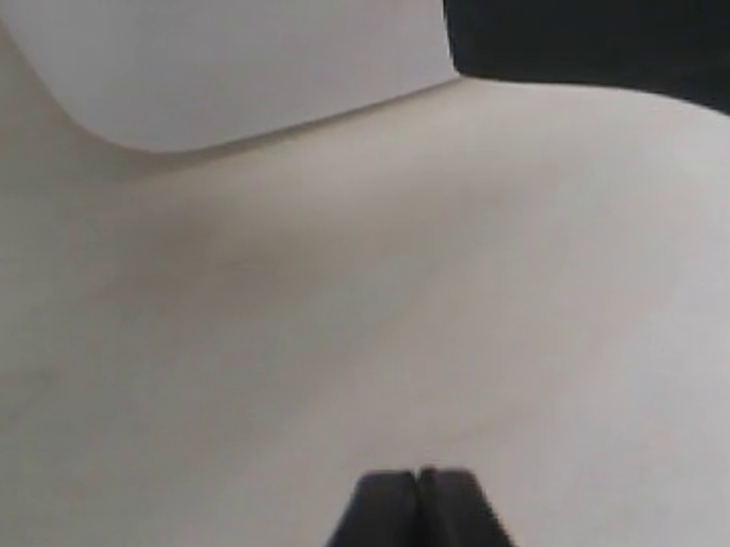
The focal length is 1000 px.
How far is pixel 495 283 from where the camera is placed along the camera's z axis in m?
0.21

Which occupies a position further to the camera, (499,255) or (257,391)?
(499,255)

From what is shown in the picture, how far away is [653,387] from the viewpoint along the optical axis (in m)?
0.20

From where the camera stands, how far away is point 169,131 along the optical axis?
19.6 centimetres

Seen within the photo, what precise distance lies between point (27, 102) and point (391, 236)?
80 millimetres

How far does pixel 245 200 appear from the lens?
0.681ft

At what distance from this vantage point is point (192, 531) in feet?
0.56

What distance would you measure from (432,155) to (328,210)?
2.9 cm

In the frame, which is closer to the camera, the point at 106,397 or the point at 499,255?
the point at 106,397

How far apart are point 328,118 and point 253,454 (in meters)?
0.08

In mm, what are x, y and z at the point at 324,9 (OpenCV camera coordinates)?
(-7, -47, 179)

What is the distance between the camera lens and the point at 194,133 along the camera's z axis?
0.20 metres

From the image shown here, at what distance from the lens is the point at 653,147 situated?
23.6cm

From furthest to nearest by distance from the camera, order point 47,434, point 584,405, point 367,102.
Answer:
1. point 367,102
2. point 584,405
3. point 47,434

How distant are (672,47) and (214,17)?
0.264 ft

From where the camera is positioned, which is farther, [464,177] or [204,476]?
[464,177]

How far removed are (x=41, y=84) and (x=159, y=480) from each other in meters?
0.09

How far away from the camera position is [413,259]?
0.680 ft

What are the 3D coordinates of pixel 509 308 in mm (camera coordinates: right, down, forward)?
(30, 7, 205)

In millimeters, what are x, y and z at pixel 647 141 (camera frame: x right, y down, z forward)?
(67, -32, 237)

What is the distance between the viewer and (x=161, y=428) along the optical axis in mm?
179

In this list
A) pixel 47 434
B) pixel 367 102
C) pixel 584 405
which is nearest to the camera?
pixel 47 434

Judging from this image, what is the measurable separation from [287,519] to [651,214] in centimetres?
10.9
